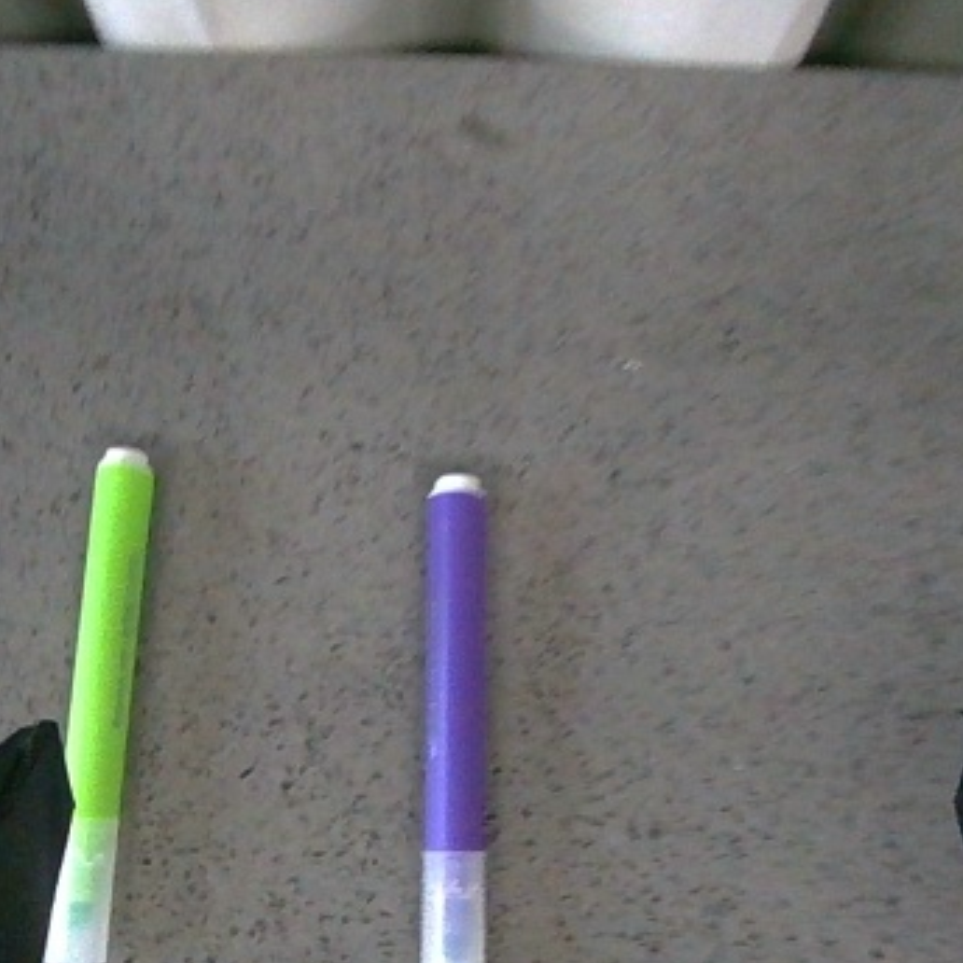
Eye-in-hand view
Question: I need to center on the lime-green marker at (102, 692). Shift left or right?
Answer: Left.

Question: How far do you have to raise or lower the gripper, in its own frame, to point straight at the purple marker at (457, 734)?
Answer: Down by 12.0 centimetres.

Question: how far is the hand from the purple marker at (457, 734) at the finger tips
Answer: 18.7 centimetres.

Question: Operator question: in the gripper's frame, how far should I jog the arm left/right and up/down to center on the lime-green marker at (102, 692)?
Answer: Left by 8.4 centimetres; down by 11.1 centimetres.

